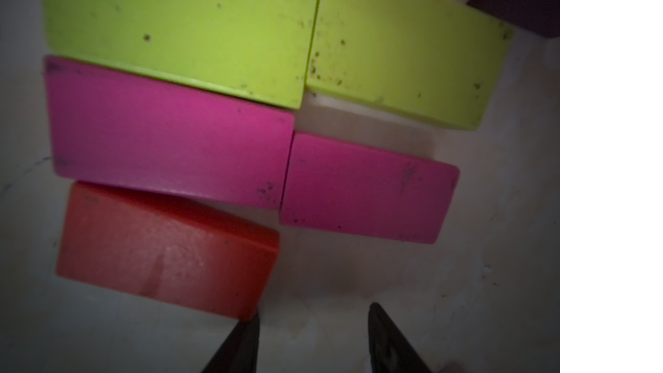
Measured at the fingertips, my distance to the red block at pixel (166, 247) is 6.3cm.
